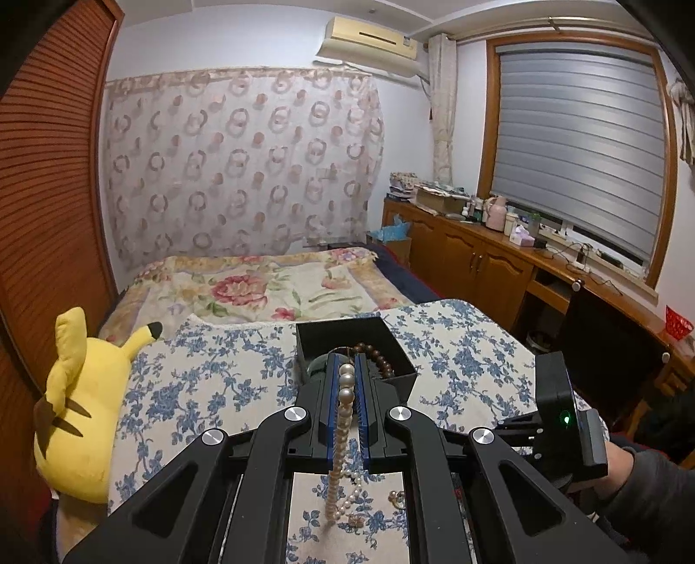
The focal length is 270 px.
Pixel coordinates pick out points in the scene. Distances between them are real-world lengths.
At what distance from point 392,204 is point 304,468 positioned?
2406mm

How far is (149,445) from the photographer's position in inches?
8.39

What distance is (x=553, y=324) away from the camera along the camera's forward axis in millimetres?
1395

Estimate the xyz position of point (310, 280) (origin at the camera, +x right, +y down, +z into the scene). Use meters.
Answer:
(-0.177, -0.068, 1.261)

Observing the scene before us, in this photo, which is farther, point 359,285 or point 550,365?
point 359,285

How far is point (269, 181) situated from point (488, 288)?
175.2 centimetres

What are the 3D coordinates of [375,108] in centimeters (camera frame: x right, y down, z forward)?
(23.7, -161.1, 189.1)

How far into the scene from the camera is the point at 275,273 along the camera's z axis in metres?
1.303

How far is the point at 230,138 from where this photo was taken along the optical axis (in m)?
1.605

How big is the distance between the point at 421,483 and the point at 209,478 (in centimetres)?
5.1

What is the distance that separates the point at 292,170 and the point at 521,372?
2051mm

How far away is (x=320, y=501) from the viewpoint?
8.03 inches

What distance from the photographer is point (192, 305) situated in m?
0.961

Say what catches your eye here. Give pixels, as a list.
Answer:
- pearl necklace (343,417)

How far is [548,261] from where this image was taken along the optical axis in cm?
115.4

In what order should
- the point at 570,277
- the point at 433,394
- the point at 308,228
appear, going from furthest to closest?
the point at 308,228 > the point at 570,277 > the point at 433,394

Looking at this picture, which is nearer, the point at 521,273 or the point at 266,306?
the point at 266,306

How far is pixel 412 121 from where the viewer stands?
2.071m
